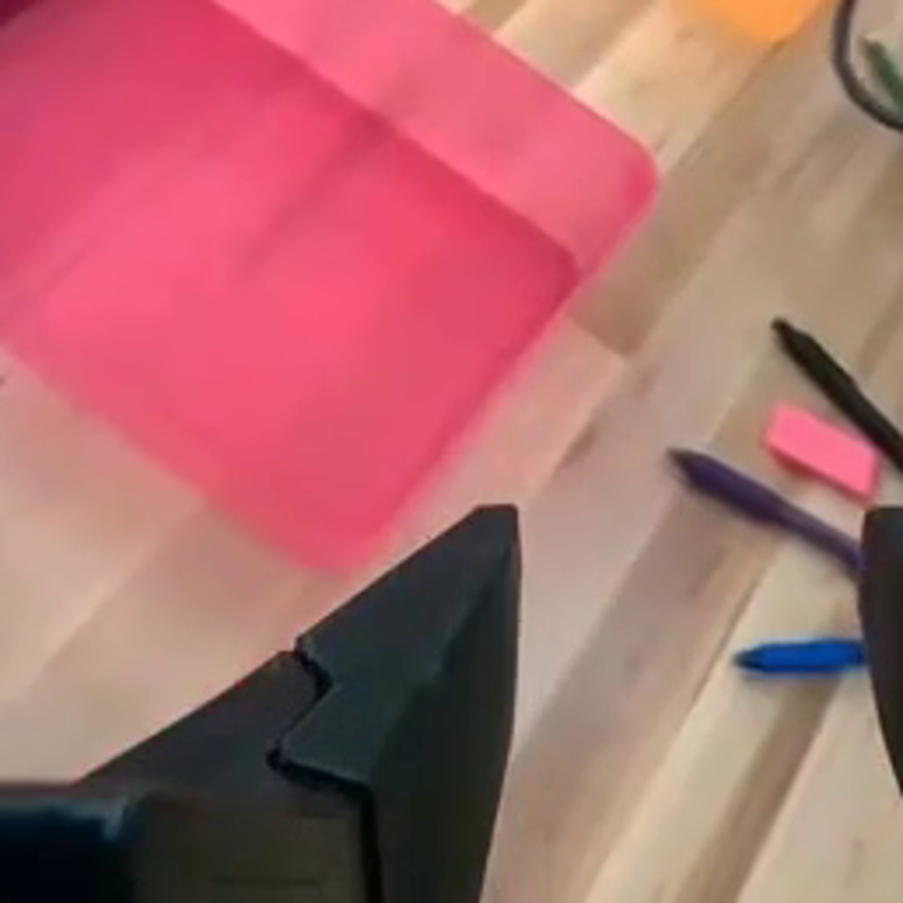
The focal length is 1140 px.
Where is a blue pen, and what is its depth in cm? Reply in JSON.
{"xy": [827, 656], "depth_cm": 42.0}
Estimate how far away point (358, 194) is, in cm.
45.3
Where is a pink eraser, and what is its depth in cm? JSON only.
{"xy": [813, 446], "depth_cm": 46.0}
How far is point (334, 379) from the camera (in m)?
0.416
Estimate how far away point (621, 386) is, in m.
0.451
